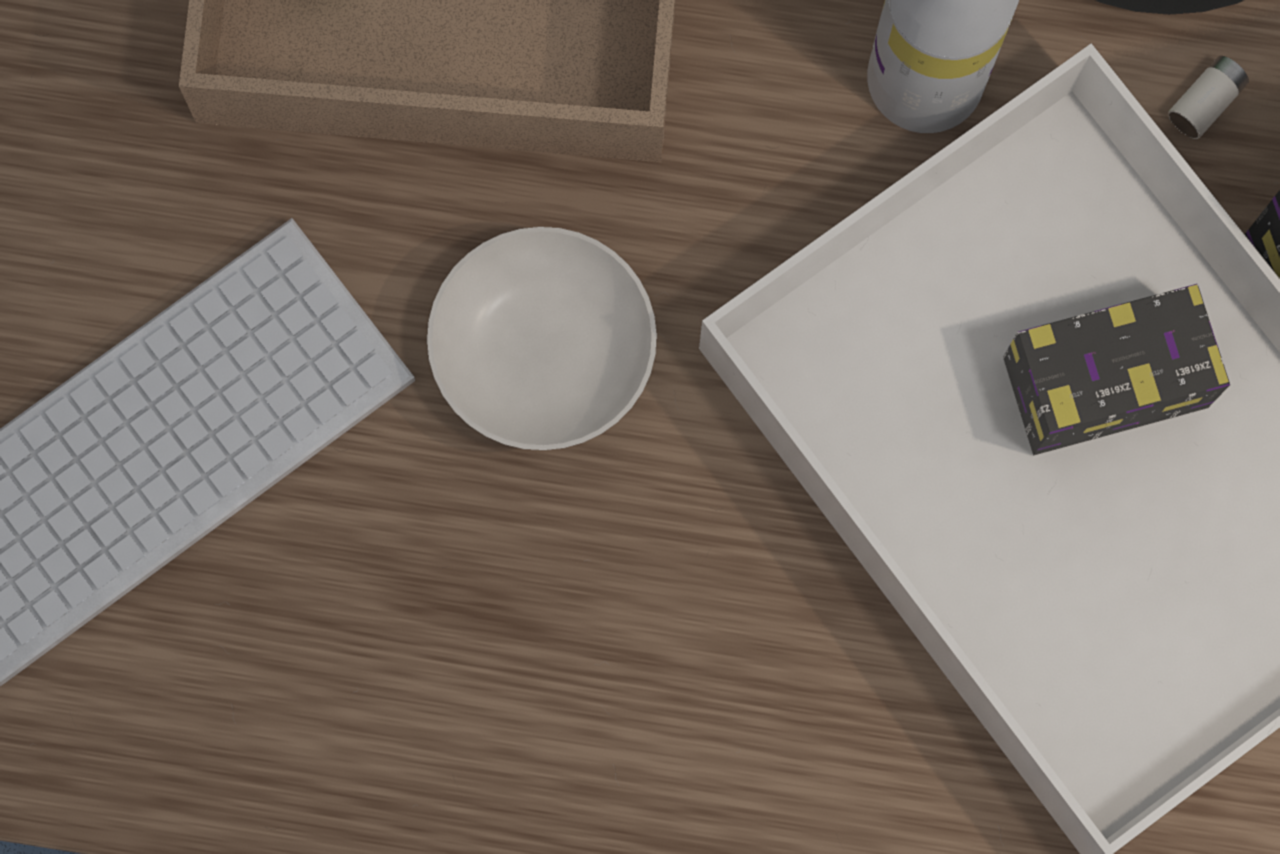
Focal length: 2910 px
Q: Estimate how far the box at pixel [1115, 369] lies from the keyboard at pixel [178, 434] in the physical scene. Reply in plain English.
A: It comes to 0.58 m.
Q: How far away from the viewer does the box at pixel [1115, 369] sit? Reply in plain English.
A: 1.77 m from the camera.
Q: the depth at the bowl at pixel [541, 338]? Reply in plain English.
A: Approximately 1.84 m.
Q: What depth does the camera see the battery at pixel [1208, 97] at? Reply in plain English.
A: About 1.85 m from the camera.
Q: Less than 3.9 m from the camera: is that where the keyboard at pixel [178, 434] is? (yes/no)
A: yes
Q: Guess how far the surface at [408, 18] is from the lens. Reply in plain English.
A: Depth: 1.88 m.
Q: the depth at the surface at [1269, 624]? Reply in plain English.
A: The depth is 1.81 m.
